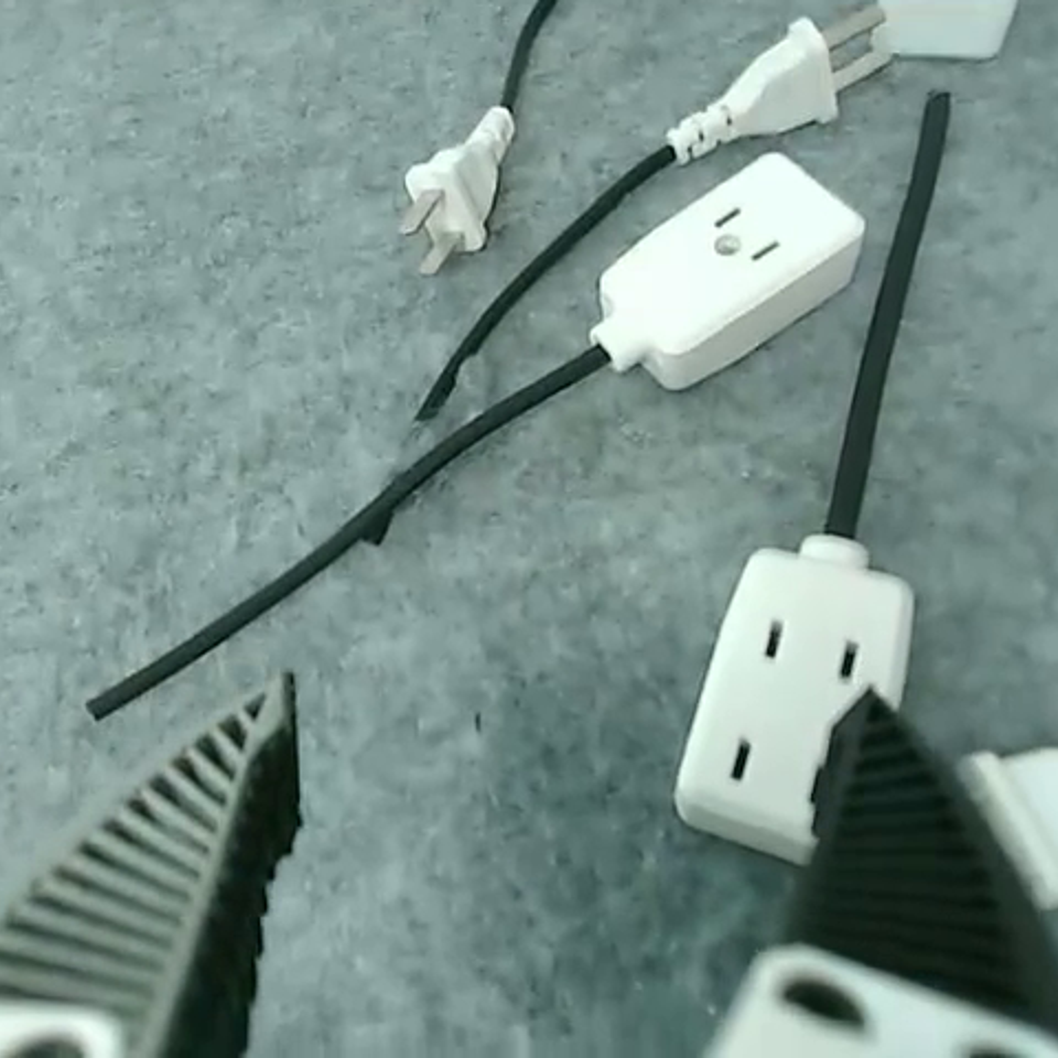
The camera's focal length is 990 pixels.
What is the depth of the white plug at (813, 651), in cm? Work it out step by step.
Physical size ~ 5.8 cm
Edge pixels: (749, 844), (850, 541)
Apparent size = sqrt((850 - 749)**2 + (844 - 541)**2) = 319 px
Depth = focal length * physical size / apparent size = 990 * 5.8 / 319 = 18.0 cm
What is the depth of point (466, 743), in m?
0.20
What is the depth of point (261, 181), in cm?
28.6
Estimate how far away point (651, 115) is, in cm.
26.0
